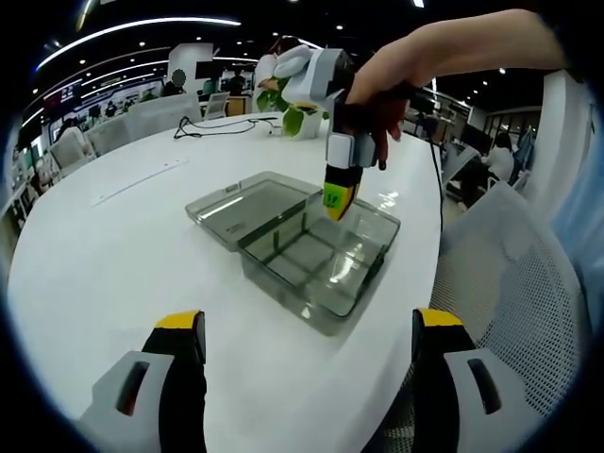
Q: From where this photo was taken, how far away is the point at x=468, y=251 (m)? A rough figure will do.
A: 0.23 m.
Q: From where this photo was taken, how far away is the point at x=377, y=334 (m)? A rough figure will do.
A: 0.16 m.
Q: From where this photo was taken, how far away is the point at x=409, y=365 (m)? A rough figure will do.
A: 0.13 m.
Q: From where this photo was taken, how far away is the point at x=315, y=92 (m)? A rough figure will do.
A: 0.15 m.
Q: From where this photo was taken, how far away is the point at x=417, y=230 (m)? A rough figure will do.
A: 0.31 m.
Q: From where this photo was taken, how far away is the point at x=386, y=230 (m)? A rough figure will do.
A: 0.24 m.
